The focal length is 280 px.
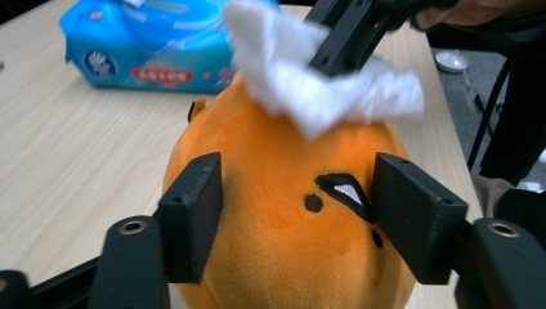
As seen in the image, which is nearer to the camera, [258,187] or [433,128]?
[258,187]

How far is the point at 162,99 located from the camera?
282 mm

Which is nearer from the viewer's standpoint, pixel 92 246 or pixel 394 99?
pixel 394 99

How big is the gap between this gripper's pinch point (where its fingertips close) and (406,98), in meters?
0.05

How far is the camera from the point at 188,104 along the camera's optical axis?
275 millimetres

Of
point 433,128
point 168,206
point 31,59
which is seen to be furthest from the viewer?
point 31,59

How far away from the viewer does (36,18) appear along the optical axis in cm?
42.4

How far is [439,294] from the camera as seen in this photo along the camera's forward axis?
0.514ft

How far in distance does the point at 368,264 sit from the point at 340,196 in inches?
0.87

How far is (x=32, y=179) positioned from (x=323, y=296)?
9.78 inches

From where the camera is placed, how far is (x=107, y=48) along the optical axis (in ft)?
0.84

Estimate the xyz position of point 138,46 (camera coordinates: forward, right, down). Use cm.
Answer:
(24.9, -12.1, -9.7)

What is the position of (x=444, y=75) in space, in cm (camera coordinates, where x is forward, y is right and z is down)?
(141.6, 87.7, -40.5)

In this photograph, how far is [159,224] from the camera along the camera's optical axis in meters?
0.07

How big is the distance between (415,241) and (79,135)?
0.916ft

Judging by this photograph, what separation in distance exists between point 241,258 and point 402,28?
0.40 m

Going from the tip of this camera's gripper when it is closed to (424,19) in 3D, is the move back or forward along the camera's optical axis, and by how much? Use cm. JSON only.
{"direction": "forward", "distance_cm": 3.0}

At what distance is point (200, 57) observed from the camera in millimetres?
247

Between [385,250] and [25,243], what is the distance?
0.22 metres

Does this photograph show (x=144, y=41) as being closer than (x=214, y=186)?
No

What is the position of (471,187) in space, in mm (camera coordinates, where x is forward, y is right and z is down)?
(204, 147, 24)

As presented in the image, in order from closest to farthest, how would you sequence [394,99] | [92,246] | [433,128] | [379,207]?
1. [379,207]
2. [394,99]
3. [92,246]
4. [433,128]

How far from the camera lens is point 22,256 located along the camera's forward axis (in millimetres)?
177

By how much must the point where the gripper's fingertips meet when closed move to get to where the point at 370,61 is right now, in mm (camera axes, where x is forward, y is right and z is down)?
(15, 35, -51)

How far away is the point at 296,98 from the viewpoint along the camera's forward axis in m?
0.10

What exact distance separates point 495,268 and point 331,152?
5.3 cm

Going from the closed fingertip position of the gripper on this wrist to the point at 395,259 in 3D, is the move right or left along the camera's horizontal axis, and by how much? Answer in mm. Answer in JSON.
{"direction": "right", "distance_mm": 30}
